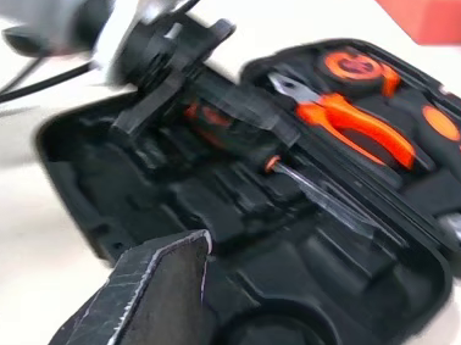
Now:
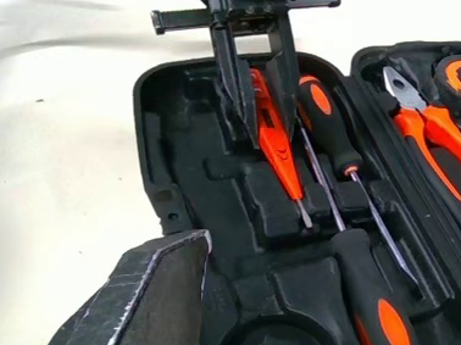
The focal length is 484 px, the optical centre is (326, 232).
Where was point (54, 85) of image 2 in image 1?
out of view
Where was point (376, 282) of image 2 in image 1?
[332, 252]
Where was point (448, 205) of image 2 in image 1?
[373, 171]
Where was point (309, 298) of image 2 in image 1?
[277, 282]
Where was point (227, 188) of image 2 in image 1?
[158, 213]
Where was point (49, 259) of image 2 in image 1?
out of view
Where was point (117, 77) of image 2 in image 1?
[9, 139]
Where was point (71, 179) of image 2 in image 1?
out of view
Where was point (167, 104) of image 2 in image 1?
[72, 151]
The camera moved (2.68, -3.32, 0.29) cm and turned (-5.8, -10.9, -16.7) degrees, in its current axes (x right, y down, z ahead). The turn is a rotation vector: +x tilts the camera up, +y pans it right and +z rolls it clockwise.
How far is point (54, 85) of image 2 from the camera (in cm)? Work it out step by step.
Same point in image 1: out of view, so can't triangulate
Depth ~ 30.5 cm
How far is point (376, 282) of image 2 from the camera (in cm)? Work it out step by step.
Same point in image 1: (332, 252)
Lens distortion: small
With the camera's turn undone = (332, 252) rotated by (5.8, 10.9, 16.7) degrees = (425, 218)
Shift in y = 218 - 282 = -64 px
Pixels from centre = 218 - 232 = -14 px
Depth = (focal length * move down - pixels from centre * move ahead) / shift = (484 * (-3.32) - (-14) * 0.29) / (-64) = (-1606.88 - (-4.06)) / (-64) = -1602.82 / (-64) = 25.0 cm
